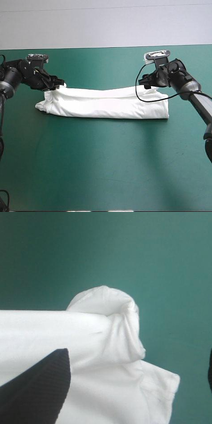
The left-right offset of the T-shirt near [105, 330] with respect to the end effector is 31 mm left.
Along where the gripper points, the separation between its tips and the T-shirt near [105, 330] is 86 mm.
